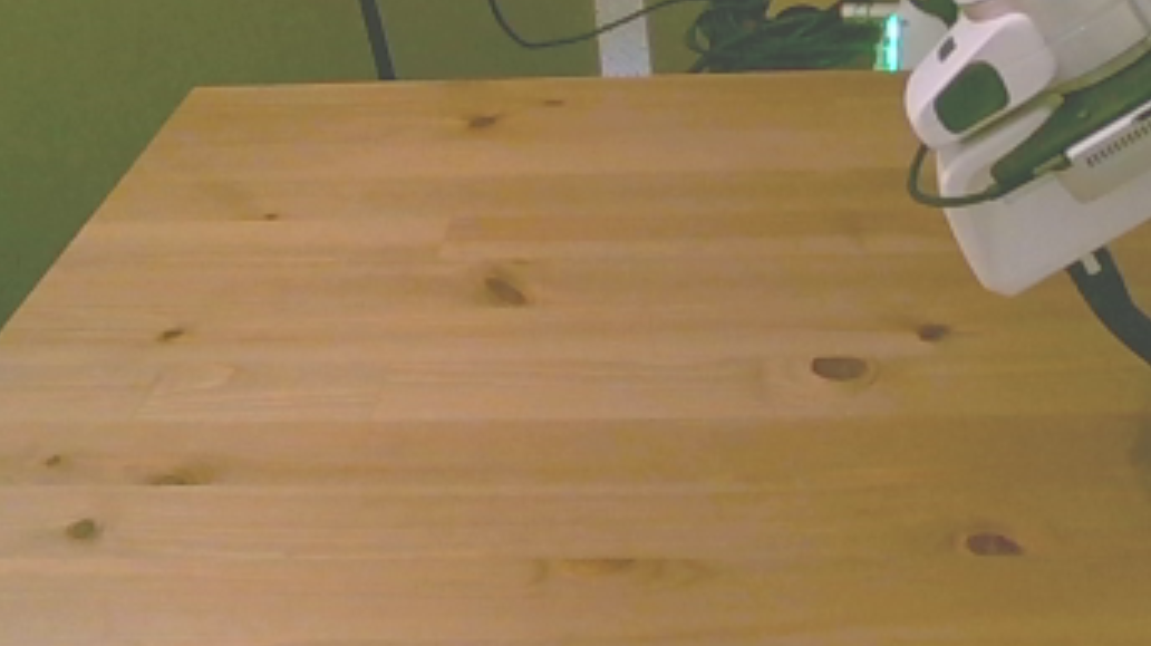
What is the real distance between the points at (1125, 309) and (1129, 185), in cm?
6.2
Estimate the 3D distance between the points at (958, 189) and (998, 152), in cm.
2.3
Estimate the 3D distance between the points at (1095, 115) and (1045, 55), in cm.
4.8
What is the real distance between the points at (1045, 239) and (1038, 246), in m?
0.004
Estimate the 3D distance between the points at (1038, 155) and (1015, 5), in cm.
7.6
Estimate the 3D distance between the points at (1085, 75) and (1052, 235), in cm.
7.6
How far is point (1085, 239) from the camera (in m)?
0.57
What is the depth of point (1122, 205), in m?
0.56
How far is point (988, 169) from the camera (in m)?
0.56
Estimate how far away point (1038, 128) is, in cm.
55.1
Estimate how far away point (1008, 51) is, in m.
0.53
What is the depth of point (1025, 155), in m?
0.56
